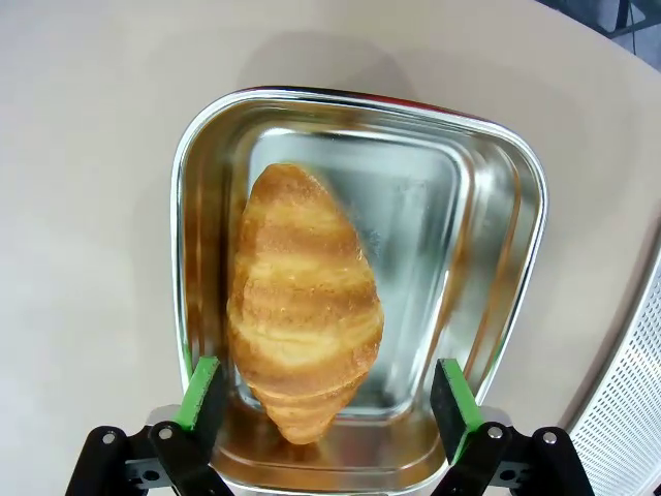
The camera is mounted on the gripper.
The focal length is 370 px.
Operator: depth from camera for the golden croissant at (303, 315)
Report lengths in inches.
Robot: 5 in
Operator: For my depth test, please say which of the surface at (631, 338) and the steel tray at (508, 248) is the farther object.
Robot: the surface at (631, 338)
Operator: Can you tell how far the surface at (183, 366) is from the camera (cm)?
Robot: 14 cm
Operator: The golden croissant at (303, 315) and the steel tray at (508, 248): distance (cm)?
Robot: 8 cm
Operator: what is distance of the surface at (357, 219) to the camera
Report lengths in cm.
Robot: 17 cm
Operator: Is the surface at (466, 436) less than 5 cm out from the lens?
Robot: no
